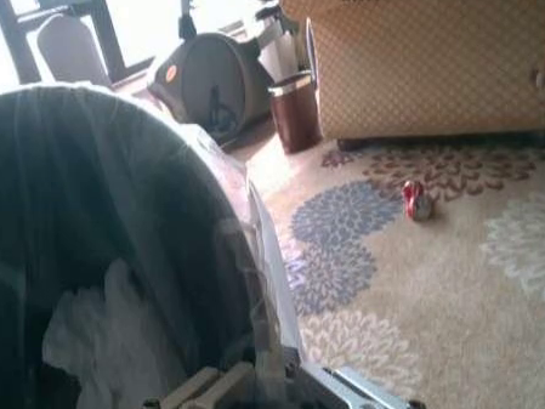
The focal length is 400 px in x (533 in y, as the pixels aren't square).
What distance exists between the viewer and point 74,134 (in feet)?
0.660

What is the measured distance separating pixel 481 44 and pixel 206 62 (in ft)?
4.947

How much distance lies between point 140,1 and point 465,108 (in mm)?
2589

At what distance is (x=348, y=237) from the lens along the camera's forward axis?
3.731ft

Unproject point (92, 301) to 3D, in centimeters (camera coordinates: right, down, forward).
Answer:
(-10.8, 4.4, 22.8)

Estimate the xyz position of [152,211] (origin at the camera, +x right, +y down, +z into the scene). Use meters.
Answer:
(-0.064, 0.003, 0.206)

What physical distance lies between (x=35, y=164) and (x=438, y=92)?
1.322m

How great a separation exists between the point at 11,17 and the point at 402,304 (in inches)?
108.34

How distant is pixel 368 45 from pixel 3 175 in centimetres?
141.5

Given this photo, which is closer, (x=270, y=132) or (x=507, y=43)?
(x=507, y=43)

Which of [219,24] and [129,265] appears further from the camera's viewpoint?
[219,24]

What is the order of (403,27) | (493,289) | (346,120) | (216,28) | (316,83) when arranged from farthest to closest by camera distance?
(216,28)
(316,83)
(346,120)
(403,27)
(493,289)

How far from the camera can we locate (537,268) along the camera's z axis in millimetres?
813

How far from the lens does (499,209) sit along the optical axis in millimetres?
1016

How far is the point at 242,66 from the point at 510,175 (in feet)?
5.395

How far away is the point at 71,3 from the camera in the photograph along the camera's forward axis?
265.9cm

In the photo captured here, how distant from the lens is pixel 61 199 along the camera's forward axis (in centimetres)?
21.1

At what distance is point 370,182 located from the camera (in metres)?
1.368

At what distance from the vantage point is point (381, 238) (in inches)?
42.37

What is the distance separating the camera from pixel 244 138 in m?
2.394

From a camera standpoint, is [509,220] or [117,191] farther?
[509,220]

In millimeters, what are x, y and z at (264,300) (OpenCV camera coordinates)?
(-4, 33, 177)

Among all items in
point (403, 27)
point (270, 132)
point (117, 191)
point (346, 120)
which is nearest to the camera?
point (117, 191)
